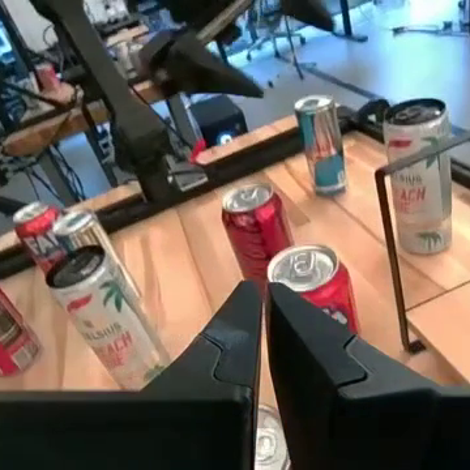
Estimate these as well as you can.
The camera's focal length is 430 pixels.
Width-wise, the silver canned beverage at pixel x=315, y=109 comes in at 0.05 meters.
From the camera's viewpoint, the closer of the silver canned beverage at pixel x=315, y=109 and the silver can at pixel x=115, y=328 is the silver can.
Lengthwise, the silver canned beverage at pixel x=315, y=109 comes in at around 0.14 meters.
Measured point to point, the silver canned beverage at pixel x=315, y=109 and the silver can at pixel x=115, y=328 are 0.37 meters apart.
